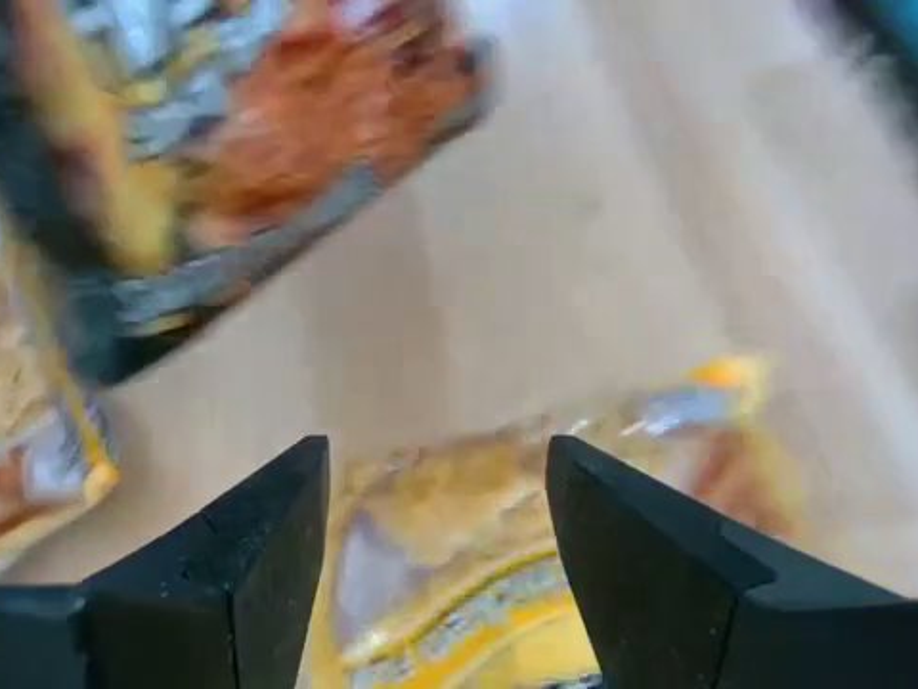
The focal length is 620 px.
Question: In the camera's picture, would you move the gripper up or down to point at the packet @ [442, 609]? Tell me briefly.
Answer: In the picture, down.

Question: By how much should the gripper move forward to bring its tips level with the packet @ [442, 609]? Answer in a sentence.
Answer: I'd say 4.0 cm.

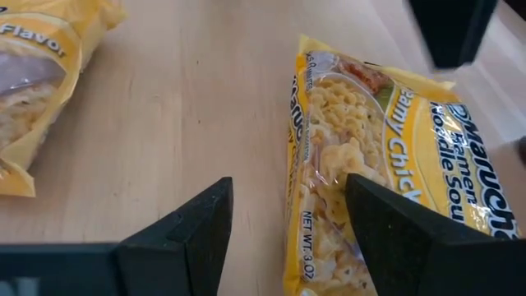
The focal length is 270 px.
Question: In the camera's picture, would you move the gripper up or down to point at the yellow Maruchan packet @ [382, 126]? Tell me briefly.
Answer: In the picture, up.

Question: By how much should the gripper move forward to bring its tips level with the yellow Maruchan packet @ [382, 126]? Answer in a sentence.
Answer: I'd say 2.4 cm.

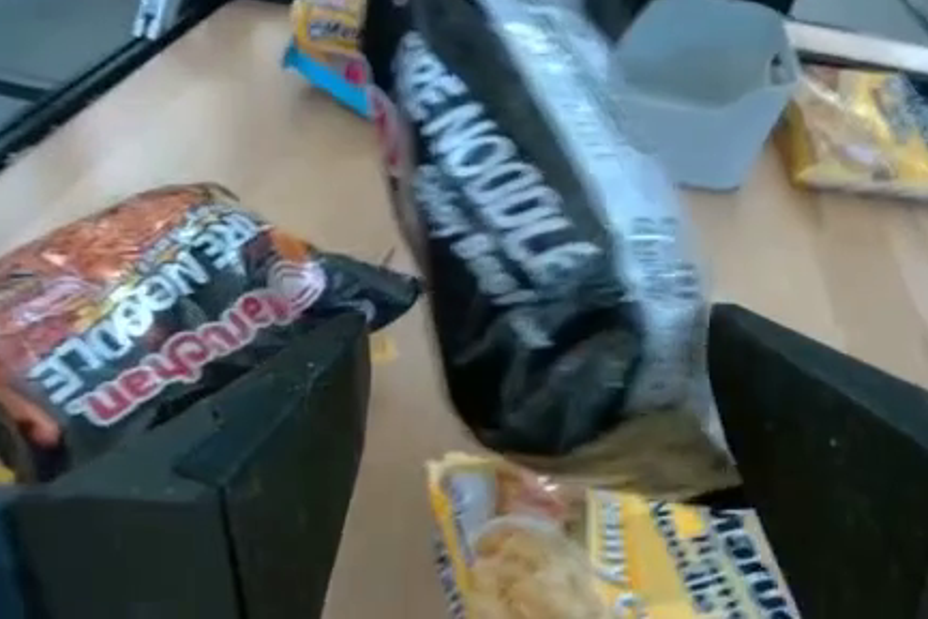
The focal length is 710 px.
Question: In the camera's picture, would you move the gripper up or down to point at the yellow packet @ [558, 551]? Tell me briefly.
Answer: In the picture, down.

Question: By how much should the gripper move forward to bring its tips level with the yellow packet @ [558, 551]? Answer in a sentence.
Answer: I'd say 7.0 cm.

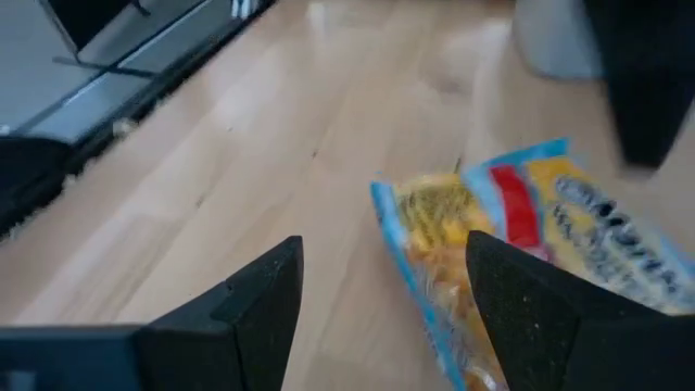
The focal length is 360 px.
Question: By how much should the gripper move forward to bring its tips level with the ramen packet @ [527, 199]? Answer in a sentence.
Answer: I'd say 5.6 cm.

